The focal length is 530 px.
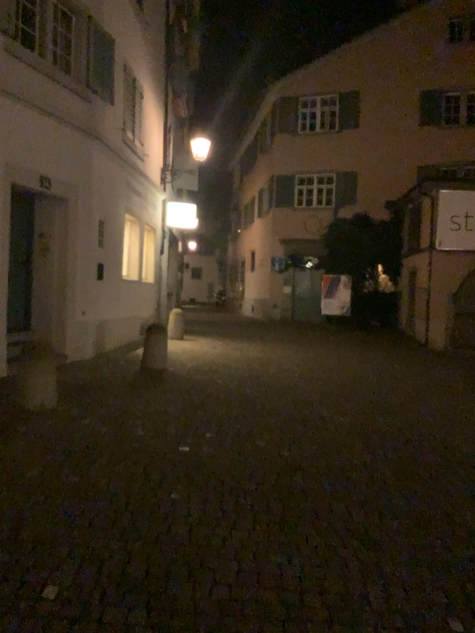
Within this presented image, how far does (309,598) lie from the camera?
2496 millimetres

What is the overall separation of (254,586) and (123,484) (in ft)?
4.38

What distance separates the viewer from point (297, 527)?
10.5 feet

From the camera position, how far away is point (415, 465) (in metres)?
4.43

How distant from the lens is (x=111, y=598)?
239 centimetres

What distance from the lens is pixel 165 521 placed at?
10.3 ft

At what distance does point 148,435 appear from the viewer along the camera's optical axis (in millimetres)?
4633

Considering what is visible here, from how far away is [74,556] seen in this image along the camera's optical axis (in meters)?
2.69

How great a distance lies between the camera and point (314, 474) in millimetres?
4078

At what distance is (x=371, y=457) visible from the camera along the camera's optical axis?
14.9ft

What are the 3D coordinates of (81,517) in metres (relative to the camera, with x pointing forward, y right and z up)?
(3.10, -0.90, -1.21)

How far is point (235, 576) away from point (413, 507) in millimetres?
1555

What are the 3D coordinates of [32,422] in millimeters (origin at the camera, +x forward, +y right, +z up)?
(4680, -1795, -995)

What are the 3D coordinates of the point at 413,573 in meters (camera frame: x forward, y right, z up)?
(2.79, 0.92, -1.38)
